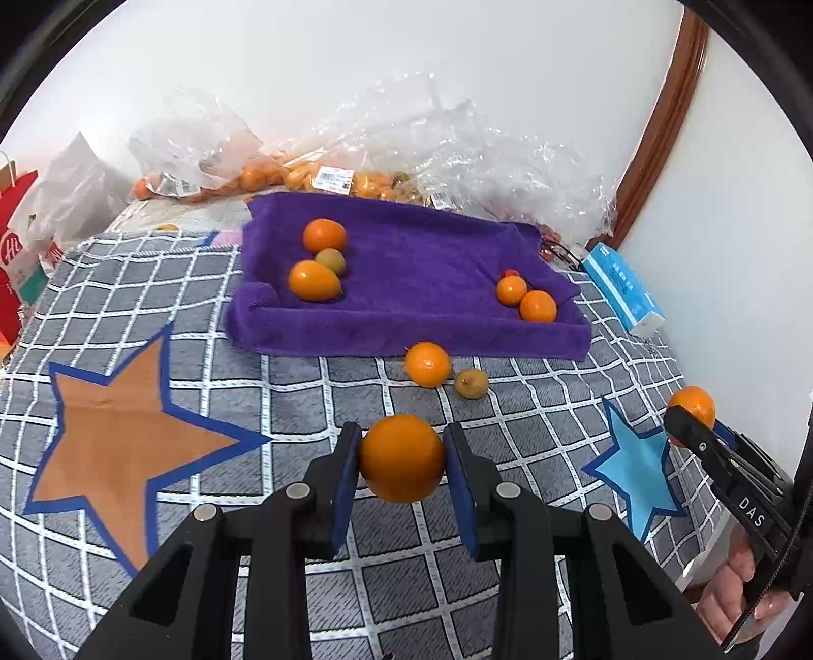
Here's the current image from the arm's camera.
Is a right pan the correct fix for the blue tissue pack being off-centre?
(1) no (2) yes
2
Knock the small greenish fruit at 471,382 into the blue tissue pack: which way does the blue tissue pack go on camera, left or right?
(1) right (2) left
1
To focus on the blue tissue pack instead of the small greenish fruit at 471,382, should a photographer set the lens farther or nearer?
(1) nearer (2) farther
2
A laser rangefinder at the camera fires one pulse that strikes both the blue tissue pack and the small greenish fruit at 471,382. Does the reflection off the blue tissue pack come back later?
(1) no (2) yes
2
